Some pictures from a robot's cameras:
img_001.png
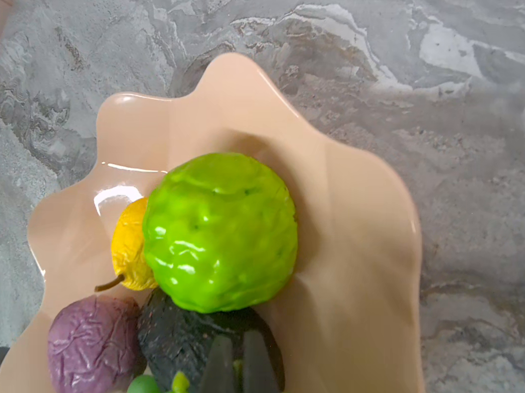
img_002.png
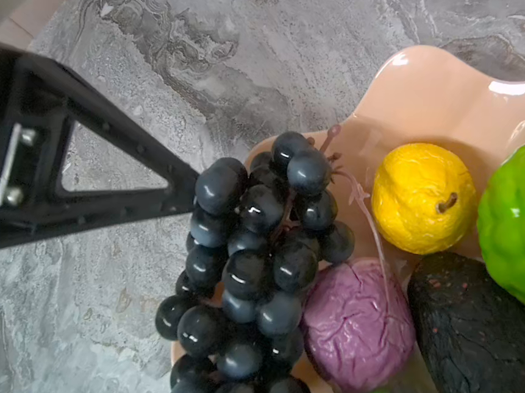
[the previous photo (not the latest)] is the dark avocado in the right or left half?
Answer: left
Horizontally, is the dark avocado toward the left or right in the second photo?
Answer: right
